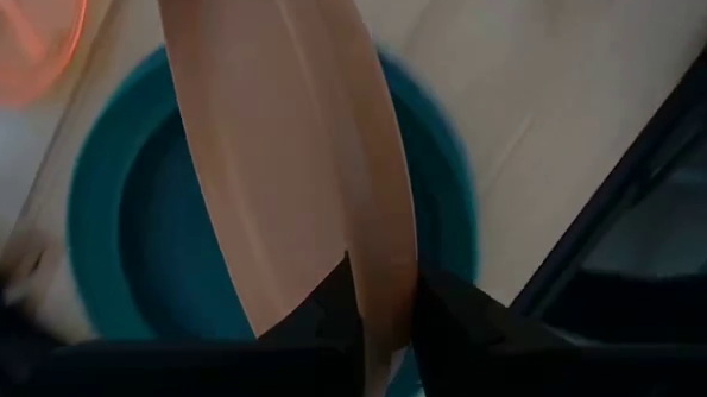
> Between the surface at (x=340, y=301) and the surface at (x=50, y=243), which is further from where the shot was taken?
The surface at (x=50, y=243).
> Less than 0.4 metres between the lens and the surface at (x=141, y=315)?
Yes.
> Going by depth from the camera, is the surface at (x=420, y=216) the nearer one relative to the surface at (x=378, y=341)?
No.
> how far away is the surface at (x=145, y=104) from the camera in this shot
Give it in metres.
Roughly 0.227 metres.
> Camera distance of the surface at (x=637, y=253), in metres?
Roughly 0.235 metres.
